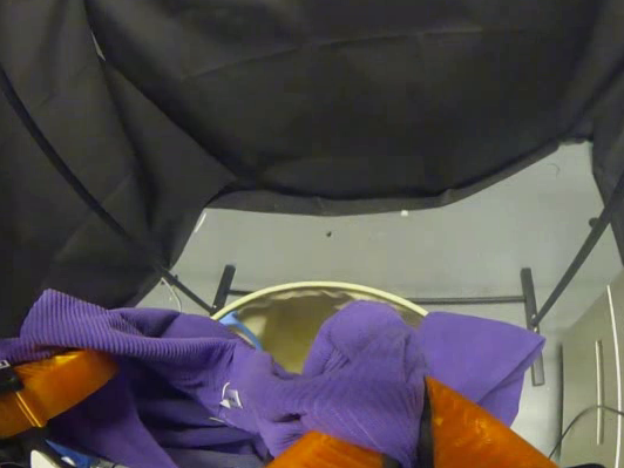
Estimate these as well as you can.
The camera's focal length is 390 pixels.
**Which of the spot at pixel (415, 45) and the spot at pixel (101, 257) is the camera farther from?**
The spot at pixel (101, 257) lies farther out.

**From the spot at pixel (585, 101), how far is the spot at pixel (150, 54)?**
Estimated: 139.4 cm.

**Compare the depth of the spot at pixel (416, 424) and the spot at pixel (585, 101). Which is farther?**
Farther: the spot at pixel (585, 101)

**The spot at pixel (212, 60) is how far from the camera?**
About 99.6 cm.

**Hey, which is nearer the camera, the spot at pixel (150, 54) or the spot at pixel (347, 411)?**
Looks like the spot at pixel (347, 411).

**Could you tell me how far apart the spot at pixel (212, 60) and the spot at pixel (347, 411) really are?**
They're about 113.7 cm apart.

